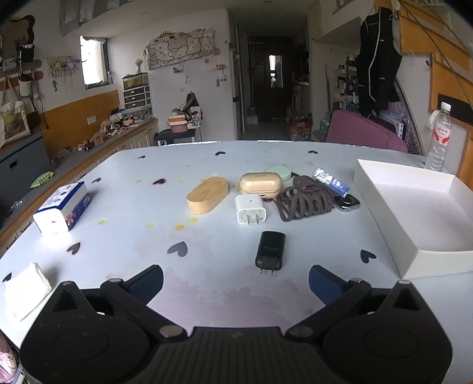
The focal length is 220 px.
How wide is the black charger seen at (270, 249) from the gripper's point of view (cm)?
About 2.9 cm.
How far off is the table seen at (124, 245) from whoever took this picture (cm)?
About 29.5 cm.
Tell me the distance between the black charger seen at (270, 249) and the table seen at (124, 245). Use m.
About 0.210 m.
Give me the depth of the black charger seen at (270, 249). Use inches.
About 9.8 in.
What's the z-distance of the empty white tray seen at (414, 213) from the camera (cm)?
About 31.2 cm.
